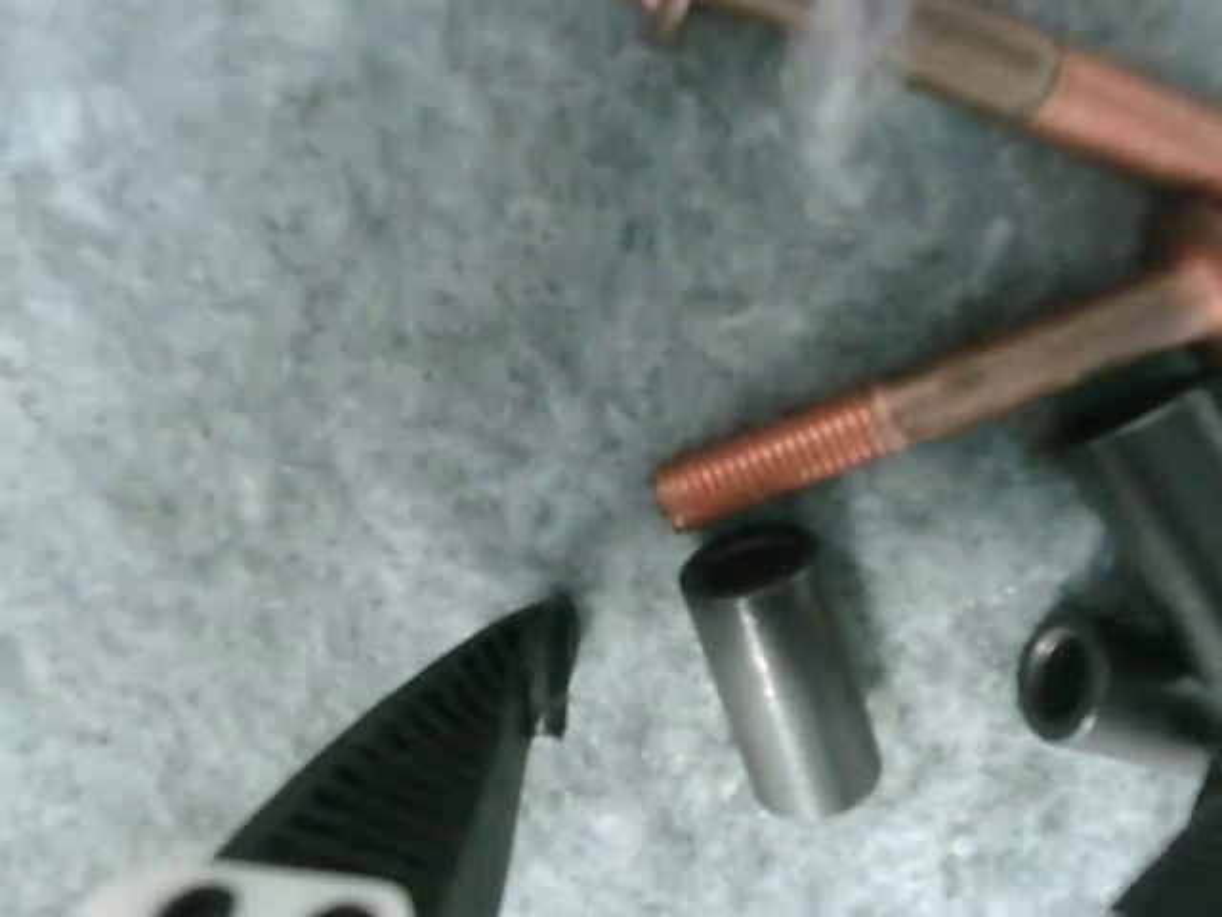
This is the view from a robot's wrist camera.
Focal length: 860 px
How much length does the sleeve have? Roughly is fine. Spell it out.

four centimetres

Give me the width of the sleeve, please. Roughly is fine. Spell it out.

two centimetres

Distance between the mat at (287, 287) and the sleeve at (778, 669) please
Roughly is fine. Spell it out.

eight centimetres

How far is the bolt from where the picture was taken? Roughly is fine. Spell it out.

ten centimetres

